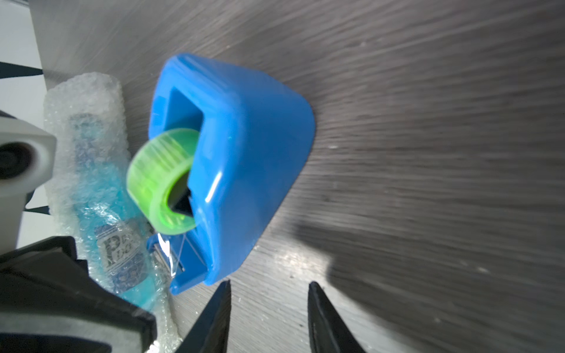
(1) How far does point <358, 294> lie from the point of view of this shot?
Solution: Around 9.6 cm.
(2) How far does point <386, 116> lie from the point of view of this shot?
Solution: Around 7.8 cm.
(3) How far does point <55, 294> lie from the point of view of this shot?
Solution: Around 10.0 cm.
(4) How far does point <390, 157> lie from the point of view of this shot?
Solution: Around 7.9 cm.
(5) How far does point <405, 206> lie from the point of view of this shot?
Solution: Around 7.9 cm.
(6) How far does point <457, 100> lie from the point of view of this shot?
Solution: Around 6.5 cm.
